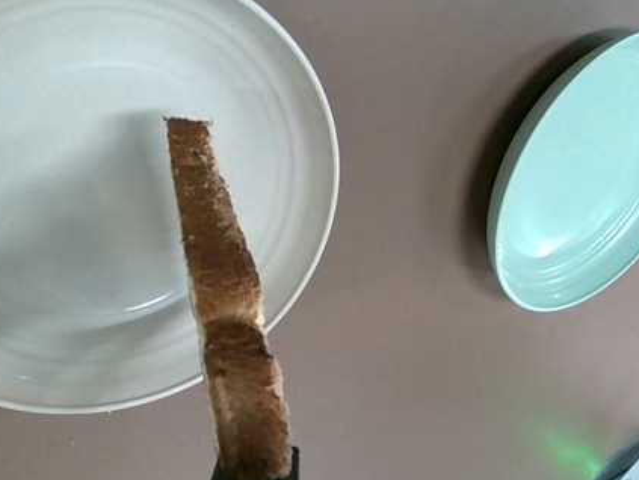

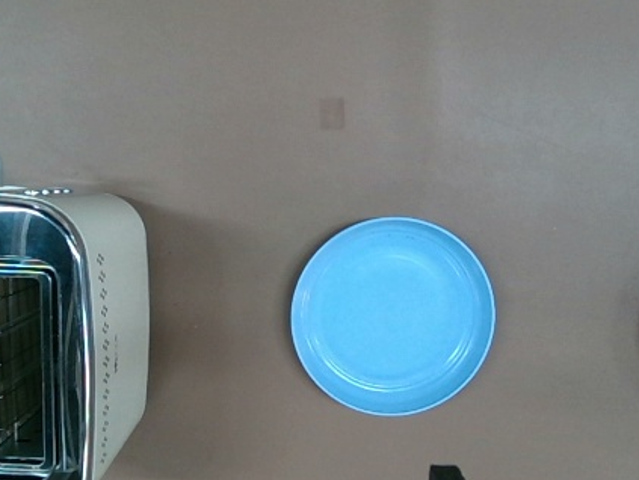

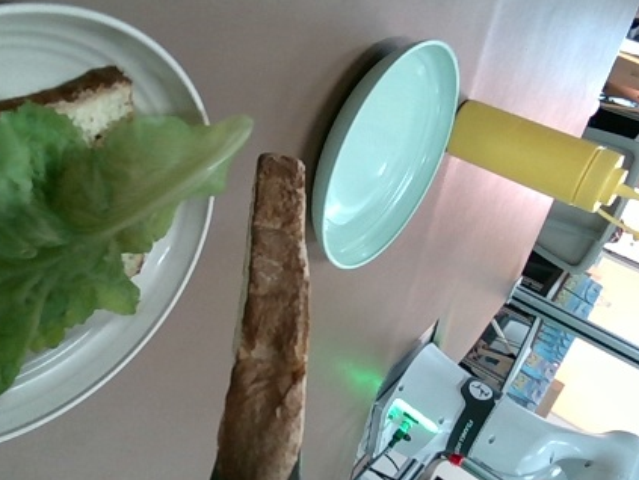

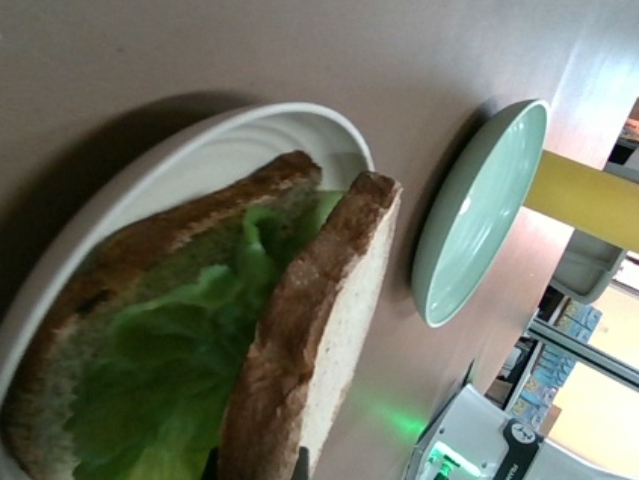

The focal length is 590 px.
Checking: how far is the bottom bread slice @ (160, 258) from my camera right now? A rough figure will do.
179 mm
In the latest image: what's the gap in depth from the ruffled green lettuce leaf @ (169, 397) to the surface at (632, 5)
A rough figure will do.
556 mm
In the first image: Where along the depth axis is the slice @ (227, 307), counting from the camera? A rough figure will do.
134 mm
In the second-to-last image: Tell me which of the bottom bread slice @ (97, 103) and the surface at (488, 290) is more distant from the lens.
the surface at (488, 290)
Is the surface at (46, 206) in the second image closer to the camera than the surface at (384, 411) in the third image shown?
yes
